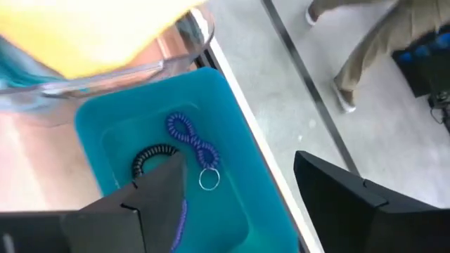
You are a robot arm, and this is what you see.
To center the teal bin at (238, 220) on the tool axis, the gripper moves 0.4cm right and 12.7cm down.
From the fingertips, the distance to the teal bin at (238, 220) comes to 16.0cm.
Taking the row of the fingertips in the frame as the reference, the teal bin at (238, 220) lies below it.
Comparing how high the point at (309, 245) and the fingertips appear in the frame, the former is lower.
